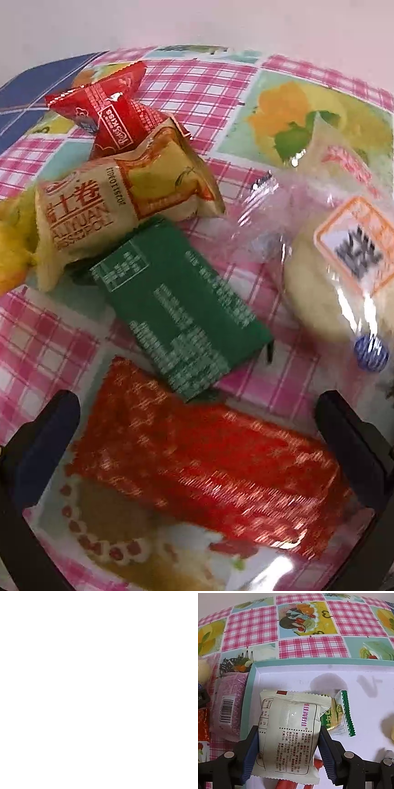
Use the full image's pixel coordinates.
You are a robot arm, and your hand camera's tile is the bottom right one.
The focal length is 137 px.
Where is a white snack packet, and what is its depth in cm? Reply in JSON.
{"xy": [289, 734], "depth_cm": 10.5}
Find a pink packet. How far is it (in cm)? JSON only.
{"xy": [229, 705], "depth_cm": 16.7}
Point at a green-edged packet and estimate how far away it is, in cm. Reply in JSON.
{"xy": [340, 716], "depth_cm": 15.5}
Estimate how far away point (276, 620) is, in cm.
26.6
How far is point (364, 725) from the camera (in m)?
0.169
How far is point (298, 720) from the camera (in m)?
0.108
